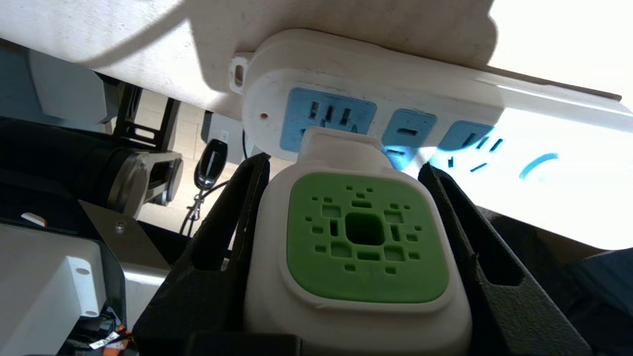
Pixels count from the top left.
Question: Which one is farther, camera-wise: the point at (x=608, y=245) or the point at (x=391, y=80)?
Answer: The point at (x=608, y=245).

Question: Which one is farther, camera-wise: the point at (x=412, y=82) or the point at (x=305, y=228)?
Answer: The point at (x=412, y=82).

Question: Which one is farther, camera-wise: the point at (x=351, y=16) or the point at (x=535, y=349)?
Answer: The point at (x=351, y=16).

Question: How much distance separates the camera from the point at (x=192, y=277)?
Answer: About 3.2 in.

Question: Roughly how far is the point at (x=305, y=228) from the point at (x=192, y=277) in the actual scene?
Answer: About 1.1 in.

